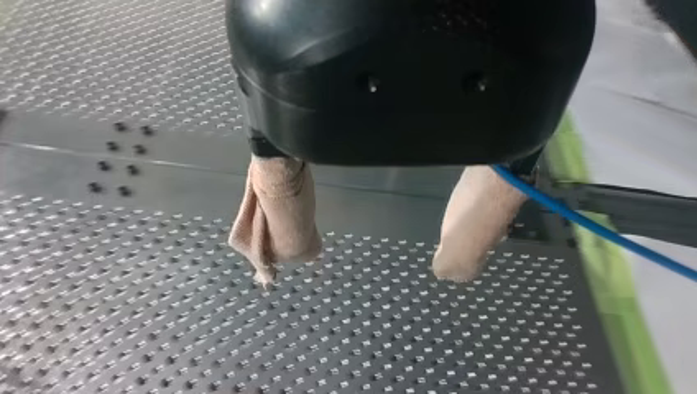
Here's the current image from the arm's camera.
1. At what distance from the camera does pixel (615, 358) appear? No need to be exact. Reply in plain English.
Close to 50 cm.
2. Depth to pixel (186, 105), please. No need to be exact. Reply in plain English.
Its depth is about 62 cm.
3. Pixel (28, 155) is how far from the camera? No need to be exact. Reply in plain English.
54 cm, roughly.
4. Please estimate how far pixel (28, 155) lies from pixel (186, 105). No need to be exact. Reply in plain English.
Roughly 18 cm in a straight line.
